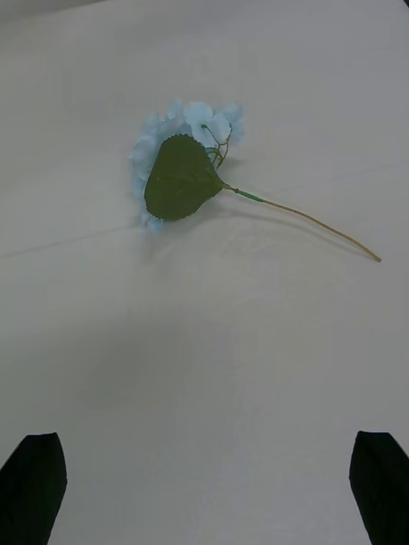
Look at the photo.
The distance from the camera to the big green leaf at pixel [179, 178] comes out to 370 mm.
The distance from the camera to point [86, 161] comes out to 449 mm.
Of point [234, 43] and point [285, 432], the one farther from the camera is point [234, 43].
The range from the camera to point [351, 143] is 433 mm.
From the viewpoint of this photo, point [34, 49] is 540 mm away.
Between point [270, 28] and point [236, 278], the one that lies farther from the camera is point [270, 28].
